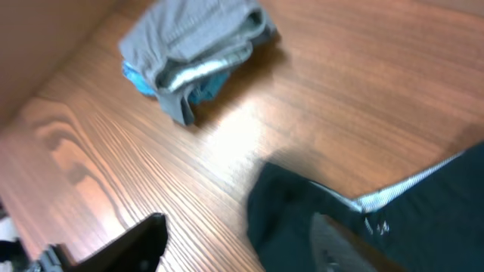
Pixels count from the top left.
| the black cloth at pixel (432, 240) vertical displacement from fingertip boresight, wrist camera | 6.6 inches down |
| lateral correction for the black cloth at pixel (432, 240) | 9.2 inches right |
| the black cloth at pixel (432, 240) forward separation from fingertips along the gripper's pointing direction | 5.7 inches |
